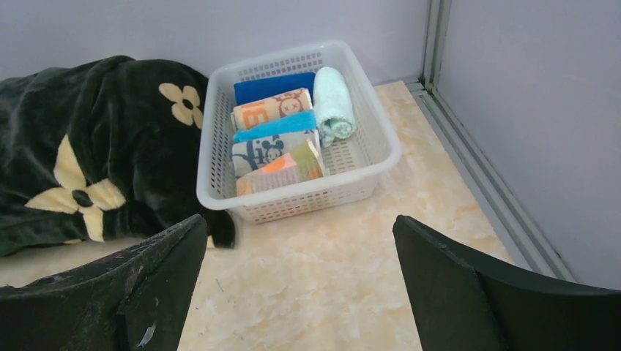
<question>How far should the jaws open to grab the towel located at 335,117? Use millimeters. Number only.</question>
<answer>61</answer>
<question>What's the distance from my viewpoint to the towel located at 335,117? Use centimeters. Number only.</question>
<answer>50.8</answer>
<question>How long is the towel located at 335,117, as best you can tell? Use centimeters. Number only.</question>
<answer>13.0</answer>
